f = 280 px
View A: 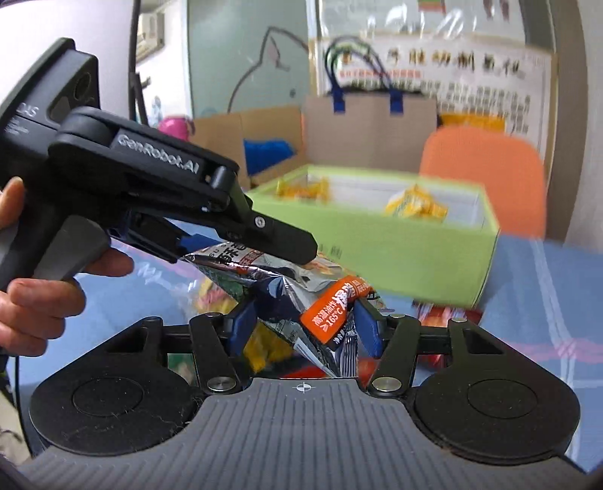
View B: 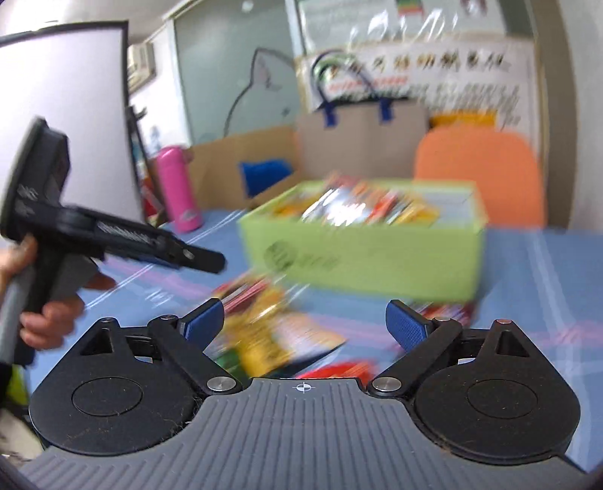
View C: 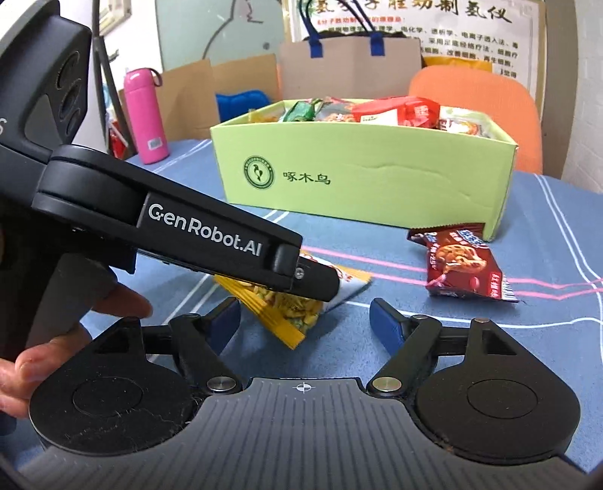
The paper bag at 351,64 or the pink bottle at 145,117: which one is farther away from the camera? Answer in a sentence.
In terms of distance to the camera, between the paper bag at 351,64 and the pink bottle at 145,117 the larger belongs to the paper bag.

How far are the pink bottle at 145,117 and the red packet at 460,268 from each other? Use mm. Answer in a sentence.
The 3D distance between the pink bottle at 145,117 and the red packet at 460,268 comes to 559 mm.

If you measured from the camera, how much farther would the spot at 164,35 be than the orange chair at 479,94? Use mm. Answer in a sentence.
Behind the orange chair at 479,94, at a greater camera distance, sits the spot at 164,35, by 594 mm.

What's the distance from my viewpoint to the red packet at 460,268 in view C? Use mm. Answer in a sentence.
The camera sees the red packet at 460,268 in view C at a depth of 160 mm.

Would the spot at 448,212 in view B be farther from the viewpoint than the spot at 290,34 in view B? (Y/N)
N

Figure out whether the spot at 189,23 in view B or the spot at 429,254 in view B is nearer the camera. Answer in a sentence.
Comparing the spot at 429,254 in view B with the spot at 189,23 in view B, the nearer to the camera is the spot at 429,254 in view B.

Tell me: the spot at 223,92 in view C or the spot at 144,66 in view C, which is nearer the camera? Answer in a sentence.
Of the spot at 223,92 in view C and the spot at 144,66 in view C, the one in front from the camera's view is the spot at 223,92 in view C.

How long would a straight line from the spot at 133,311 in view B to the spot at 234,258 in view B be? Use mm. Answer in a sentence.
Going straight from the spot at 133,311 in view B to the spot at 234,258 in view B covers 190 mm.

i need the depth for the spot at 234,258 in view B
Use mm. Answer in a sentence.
Measured from the camera, the spot at 234,258 in view B is 460 mm away.

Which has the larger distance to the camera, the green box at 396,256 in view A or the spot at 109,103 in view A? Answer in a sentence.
As for the green box at 396,256 in view A and the spot at 109,103 in view A, the farther away is the spot at 109,103 in view A.

